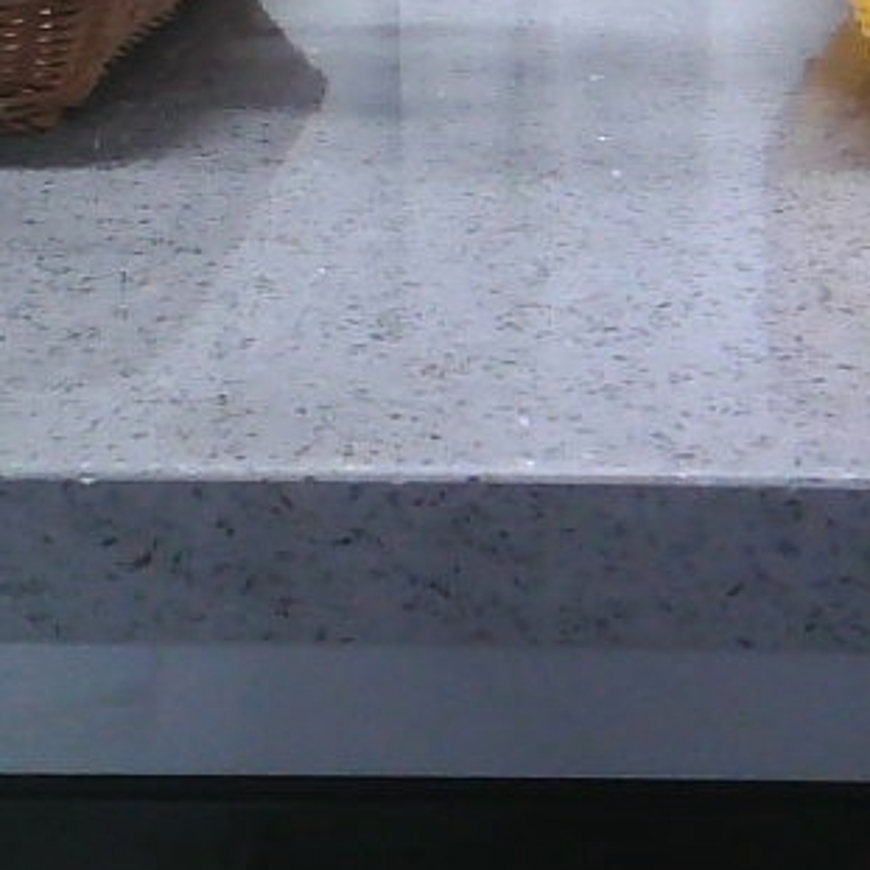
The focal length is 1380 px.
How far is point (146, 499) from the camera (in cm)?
25.3
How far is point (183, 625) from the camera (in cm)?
26.4
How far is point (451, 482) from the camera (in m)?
0.25
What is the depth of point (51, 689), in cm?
29.5
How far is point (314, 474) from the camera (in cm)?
25.1
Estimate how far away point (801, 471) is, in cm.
25.0
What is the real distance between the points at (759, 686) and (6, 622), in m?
0.15
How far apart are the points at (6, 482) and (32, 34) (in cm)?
17.9
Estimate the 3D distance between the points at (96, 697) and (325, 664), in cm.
5.1
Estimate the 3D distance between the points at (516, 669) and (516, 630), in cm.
3.2
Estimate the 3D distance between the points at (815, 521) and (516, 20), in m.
0.68
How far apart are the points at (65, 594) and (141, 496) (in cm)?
2.8
